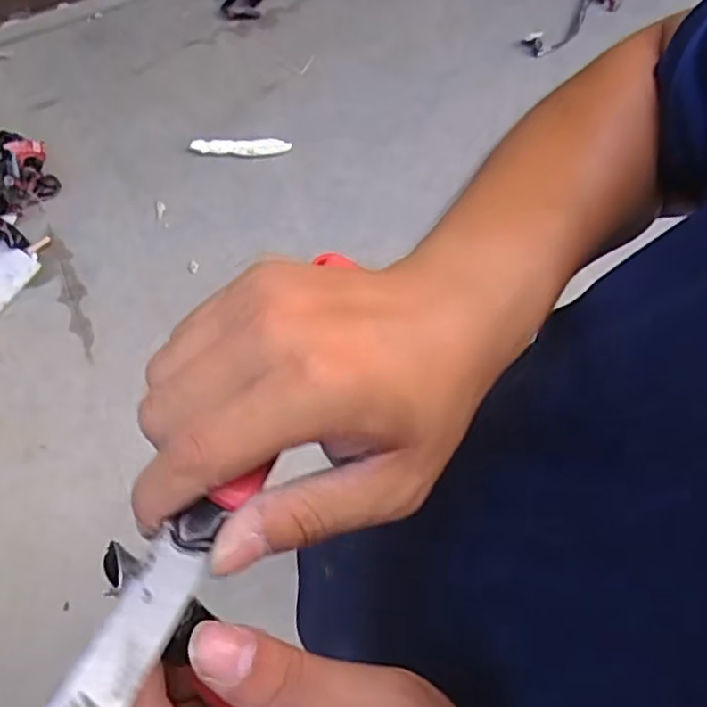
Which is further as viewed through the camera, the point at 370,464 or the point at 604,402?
the point at 604,402

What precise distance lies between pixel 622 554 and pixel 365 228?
5.290 ft

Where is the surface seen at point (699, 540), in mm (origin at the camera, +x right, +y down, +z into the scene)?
(97, 53, 194)

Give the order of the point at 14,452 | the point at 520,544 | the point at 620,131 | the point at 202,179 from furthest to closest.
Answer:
1. the point at 202,179
2. the point at 14,452
3. the point at 620,131
4. the point at 520,544

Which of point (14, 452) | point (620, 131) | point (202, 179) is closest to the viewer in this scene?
point (620, 131)

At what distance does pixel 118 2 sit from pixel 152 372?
193.1 centimetres

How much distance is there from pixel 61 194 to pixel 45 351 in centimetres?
40.7

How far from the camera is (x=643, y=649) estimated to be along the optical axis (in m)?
0.201

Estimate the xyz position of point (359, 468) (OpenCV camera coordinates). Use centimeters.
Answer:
(0.2, 3.8, 21.9)

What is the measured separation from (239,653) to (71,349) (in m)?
1.483

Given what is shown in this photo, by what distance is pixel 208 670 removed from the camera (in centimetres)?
19.8

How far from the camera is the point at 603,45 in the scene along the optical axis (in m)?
1.935

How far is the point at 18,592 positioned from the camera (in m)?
1.360

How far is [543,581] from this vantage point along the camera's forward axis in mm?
244

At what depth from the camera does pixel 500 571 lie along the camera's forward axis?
268mm

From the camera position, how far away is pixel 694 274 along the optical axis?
23.0 cm

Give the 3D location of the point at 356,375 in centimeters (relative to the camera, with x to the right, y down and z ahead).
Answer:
(0.0, 0.7, 20.4)

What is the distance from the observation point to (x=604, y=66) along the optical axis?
0.371 metres

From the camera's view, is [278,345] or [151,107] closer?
[278,345]

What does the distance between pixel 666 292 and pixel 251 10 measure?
186.3 centimetres

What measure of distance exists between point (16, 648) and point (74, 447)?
16.93 inches

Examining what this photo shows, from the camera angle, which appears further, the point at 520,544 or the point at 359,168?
the point at 359,168

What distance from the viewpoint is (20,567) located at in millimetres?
1375
